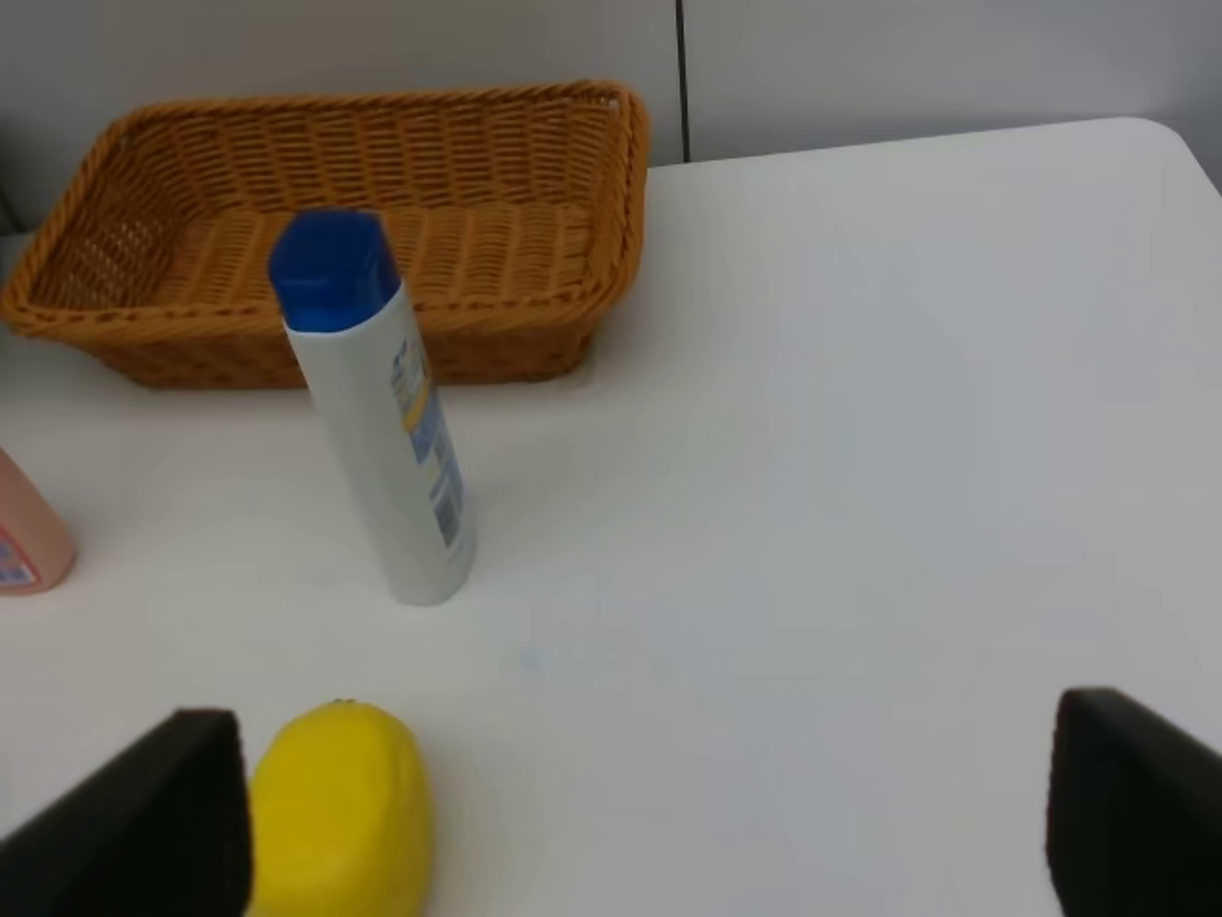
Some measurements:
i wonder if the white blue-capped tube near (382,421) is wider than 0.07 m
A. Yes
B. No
B. No

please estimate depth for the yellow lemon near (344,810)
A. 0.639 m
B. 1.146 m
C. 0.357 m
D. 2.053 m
C. 0.357 m

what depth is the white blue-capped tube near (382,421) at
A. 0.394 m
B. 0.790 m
A. 0.394 m

